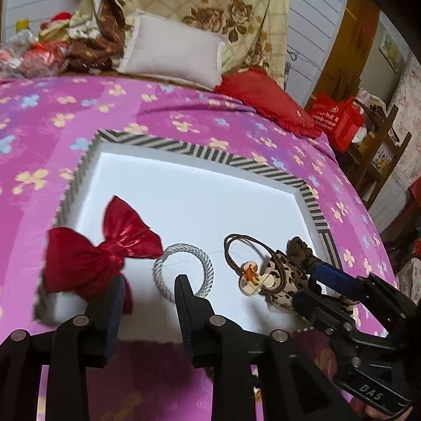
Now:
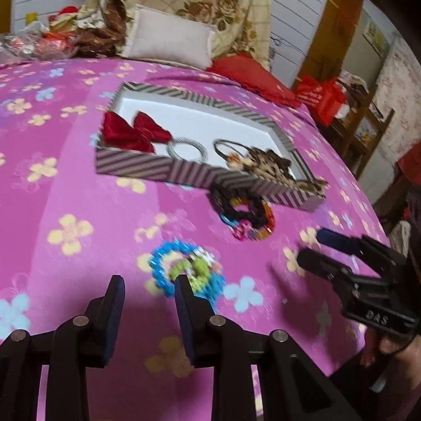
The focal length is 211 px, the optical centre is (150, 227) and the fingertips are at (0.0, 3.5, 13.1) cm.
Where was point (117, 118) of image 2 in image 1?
[70, 236]
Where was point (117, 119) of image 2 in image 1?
[70, 238]
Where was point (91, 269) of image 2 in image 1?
out of view
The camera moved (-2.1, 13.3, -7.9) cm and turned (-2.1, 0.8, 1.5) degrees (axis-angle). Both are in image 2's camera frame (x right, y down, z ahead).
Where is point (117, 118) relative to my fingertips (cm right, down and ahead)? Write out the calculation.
Same point in image 1: (70, 236)
Lens distortion: too large to triangulate
Estimated depth ≈ 22.1 cm
Right of the camera ≈ -3.9 cm
Down from the camera ≈ -12.8 cm
From the fingertips = (right, down, depth) - fingertips = (-3.9, -12.8, 22.1) - (0.0, 3.5, 13.1) = (-3.9, -16.3, 9.0) cm
If I closed now, would that point be between the fingertips? no
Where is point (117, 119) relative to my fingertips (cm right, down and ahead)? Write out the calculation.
Same point in image 1: (70, 238)
Lens distortion: too large to triangulate
Estimated depth ≈ 22.1 cm
Right of the camera ≈ -3.9 cm
Down from the camera ≈ -12.6 cm
From the fingertips = (right, down, depth) - fingertips = (-3.9, -12.6, 22.1) - (0.0, 3.5, 13.1) = (-3.9, -16.1, 9.0) cm
If I closed now, would that point be between the fingertips? no
